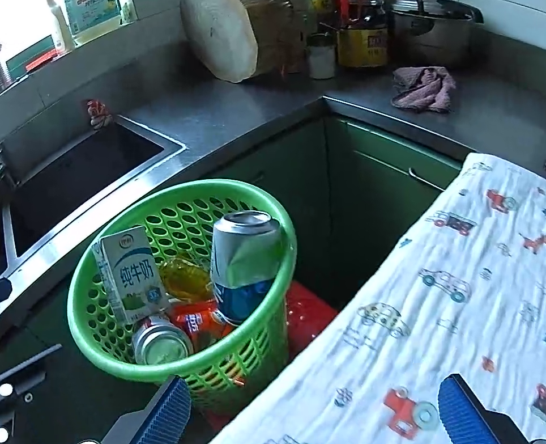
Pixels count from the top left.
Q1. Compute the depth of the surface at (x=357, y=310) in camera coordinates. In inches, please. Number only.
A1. 11.3

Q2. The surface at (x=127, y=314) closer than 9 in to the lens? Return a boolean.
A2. false

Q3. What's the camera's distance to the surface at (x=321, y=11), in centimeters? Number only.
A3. 77.3

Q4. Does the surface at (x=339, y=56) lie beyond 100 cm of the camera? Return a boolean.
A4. false

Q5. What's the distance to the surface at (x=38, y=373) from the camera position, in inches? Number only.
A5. 5.4

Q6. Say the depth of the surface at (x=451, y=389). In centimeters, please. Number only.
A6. 9.1

